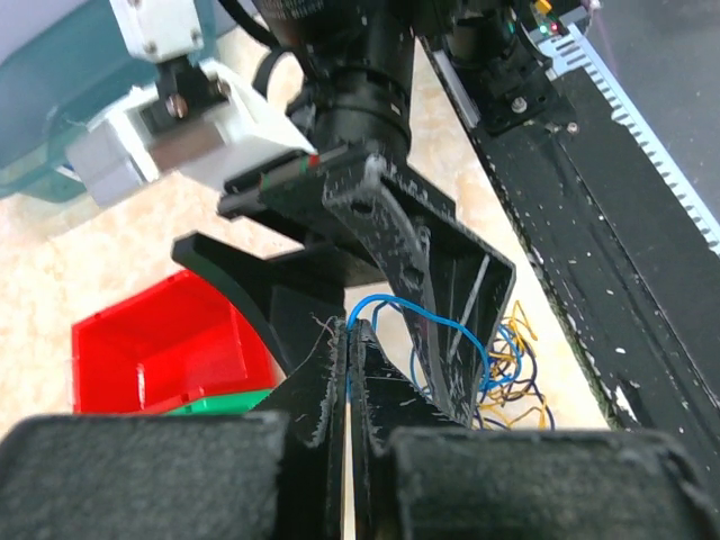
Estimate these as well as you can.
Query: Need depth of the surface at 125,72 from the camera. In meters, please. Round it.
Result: 0.69 meters.
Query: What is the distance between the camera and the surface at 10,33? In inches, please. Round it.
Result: 25 inches.
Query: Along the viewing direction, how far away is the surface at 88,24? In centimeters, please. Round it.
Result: 65 centimeters.
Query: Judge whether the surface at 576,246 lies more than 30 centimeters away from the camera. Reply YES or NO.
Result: YES.
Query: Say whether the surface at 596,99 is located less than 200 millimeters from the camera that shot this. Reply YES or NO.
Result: NO.
